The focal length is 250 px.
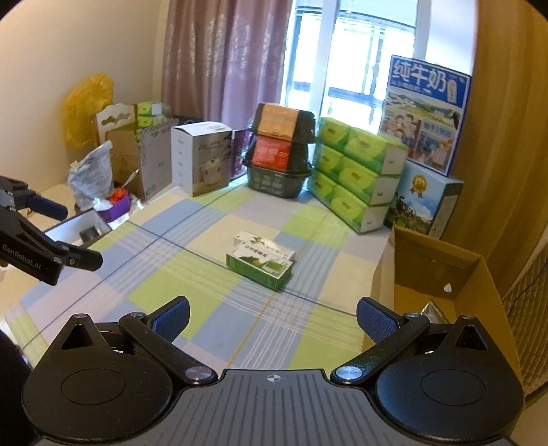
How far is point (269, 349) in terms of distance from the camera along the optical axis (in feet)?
1.163

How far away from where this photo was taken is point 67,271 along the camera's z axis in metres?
0.398

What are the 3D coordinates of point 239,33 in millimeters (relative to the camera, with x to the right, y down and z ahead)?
(-223, -1323, 1270)

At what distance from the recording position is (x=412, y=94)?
50.7cm

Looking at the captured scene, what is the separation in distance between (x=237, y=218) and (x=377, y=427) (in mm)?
617

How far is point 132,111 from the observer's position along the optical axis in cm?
134.3

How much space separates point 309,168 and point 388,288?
483 mm

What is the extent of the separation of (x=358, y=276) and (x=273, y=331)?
0.747 ft

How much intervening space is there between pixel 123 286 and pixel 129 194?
3.038 feet

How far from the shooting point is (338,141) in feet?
2.107

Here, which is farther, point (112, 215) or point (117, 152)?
point (117, 152)

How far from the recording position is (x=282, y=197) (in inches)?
29.60

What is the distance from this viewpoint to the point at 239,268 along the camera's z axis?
478 mm

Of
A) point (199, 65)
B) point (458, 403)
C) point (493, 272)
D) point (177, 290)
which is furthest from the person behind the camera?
point (199, 65)

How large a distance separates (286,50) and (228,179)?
1.090m

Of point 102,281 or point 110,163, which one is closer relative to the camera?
point 102,281

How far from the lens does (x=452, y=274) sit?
0.429m

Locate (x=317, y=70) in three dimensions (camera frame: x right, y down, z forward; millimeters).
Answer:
(296, -1125, 1454)

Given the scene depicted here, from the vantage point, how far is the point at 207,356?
32.8 centimetres

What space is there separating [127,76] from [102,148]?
94.8 centimetres

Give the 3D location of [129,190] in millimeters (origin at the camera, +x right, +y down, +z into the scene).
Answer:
(-775, -253, 1212)

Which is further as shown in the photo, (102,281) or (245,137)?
(245,137)

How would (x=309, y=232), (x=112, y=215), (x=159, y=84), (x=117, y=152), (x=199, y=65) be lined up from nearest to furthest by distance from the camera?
(x=309, y=232) → (x=112, y=215) → (x=117, y=152) → (x=199, y=65) → (x=159, y=84)
